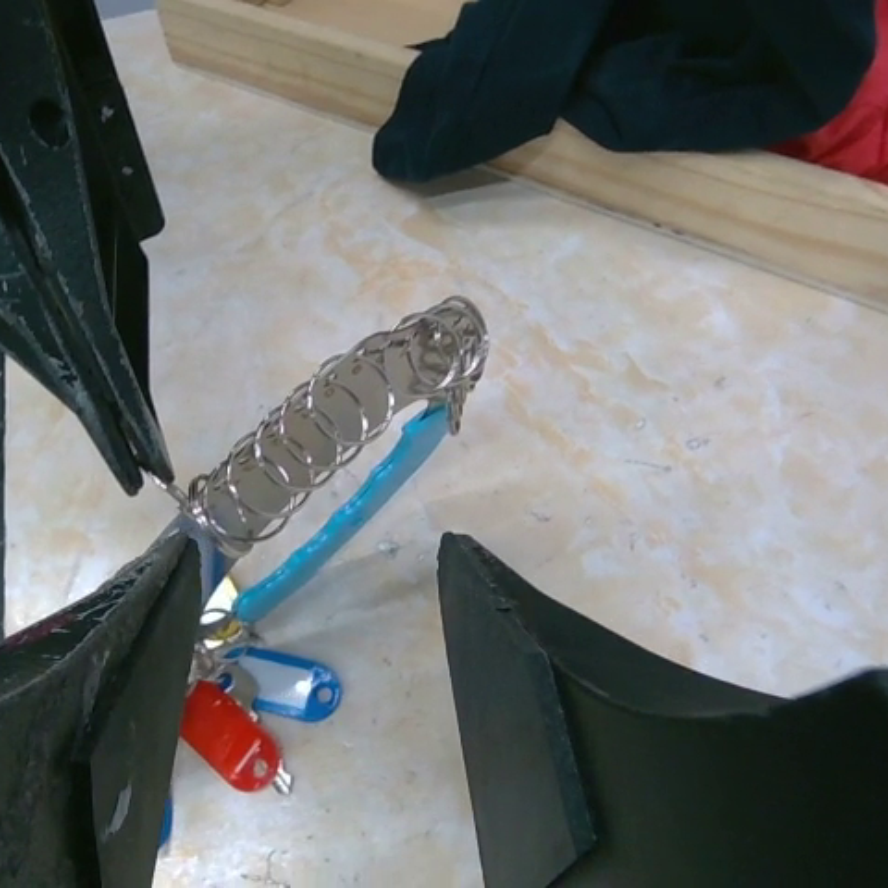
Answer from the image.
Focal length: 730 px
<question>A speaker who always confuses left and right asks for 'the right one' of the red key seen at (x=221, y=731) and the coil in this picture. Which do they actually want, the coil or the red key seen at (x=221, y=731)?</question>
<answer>the red key</answer>
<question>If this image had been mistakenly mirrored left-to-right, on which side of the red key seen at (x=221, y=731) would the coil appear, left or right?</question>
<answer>left</answer>
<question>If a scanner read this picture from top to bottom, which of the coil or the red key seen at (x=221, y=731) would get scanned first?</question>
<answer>the coil</answer>
